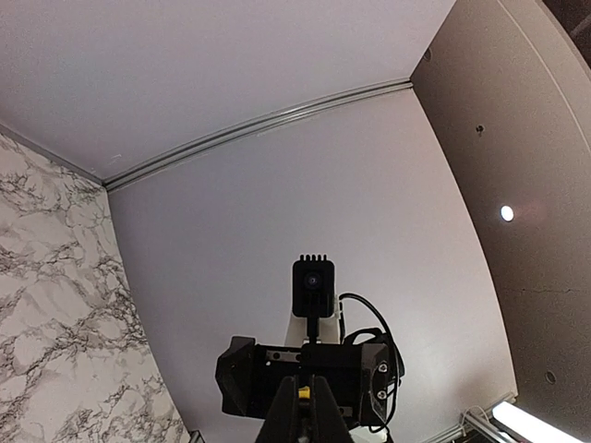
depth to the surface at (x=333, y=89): 80 cm
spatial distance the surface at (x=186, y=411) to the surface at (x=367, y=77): 103 cm
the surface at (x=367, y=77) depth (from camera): 79 cm
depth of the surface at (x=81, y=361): 41 cm
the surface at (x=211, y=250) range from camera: 77 cm
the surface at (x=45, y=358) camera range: 33 cm
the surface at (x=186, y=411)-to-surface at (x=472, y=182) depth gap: 138 cm
